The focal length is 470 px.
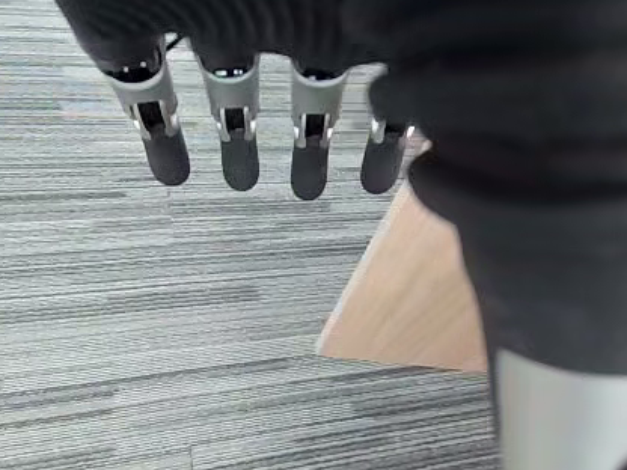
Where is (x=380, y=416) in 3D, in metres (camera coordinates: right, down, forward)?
(0.076, 0.207, 0.530)

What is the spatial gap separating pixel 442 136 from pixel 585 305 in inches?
1.02

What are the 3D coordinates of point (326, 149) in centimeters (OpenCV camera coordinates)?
(0.4, -3.0, 17.4)

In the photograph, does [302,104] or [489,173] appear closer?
[489,173]

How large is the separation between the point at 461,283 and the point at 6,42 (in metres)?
0.77

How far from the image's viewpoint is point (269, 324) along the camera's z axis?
56.0 centimetres

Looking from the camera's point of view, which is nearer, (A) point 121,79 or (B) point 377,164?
(A) point 121,79

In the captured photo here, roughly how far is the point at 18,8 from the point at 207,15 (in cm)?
91.6

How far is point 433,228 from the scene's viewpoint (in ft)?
1.19

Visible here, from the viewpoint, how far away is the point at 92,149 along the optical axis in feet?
2.14

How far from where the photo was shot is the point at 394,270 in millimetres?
394

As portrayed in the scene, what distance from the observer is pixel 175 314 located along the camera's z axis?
537mm

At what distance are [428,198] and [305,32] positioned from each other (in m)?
0.04

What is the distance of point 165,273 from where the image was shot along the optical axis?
56.5 cm

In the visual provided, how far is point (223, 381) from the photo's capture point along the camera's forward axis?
0.50 metres

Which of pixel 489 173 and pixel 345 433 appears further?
pixel 345 433

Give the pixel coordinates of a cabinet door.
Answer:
(412, 297)

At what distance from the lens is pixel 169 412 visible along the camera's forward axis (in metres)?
0.47
